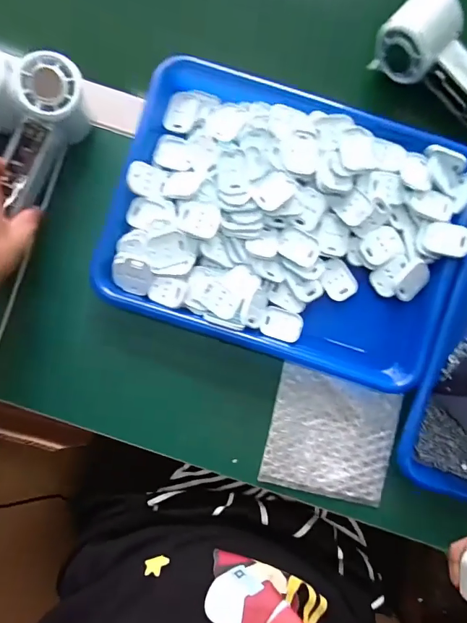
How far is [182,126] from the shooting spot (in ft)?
1.479

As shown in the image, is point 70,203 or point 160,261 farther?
point 70,203

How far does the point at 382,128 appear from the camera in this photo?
0.434 meters

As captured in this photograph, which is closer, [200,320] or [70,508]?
[200,320]

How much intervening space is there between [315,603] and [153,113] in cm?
50.4

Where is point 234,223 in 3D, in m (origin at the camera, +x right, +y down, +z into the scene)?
(0.002, -0.083, 0.422)

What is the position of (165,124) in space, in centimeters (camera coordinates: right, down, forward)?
(-6.7, -18.2, 44.9)

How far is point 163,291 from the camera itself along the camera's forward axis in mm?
414

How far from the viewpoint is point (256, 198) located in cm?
42.2

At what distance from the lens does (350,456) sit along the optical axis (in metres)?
0.410

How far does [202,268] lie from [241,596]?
30.1 centimetres

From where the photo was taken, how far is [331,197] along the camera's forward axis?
0.426m

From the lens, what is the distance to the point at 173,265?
1.363ft

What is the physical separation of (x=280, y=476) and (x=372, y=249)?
241mm

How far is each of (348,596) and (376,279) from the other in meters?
0.339

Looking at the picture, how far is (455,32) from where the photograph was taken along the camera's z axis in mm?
428

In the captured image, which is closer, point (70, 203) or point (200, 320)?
point (200, 320)

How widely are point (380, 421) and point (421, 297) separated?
13.0cm

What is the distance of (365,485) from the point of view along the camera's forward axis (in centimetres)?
40.4

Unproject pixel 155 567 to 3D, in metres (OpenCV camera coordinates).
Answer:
(-0.074, 0.243, 0.377)

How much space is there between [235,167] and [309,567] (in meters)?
0.426
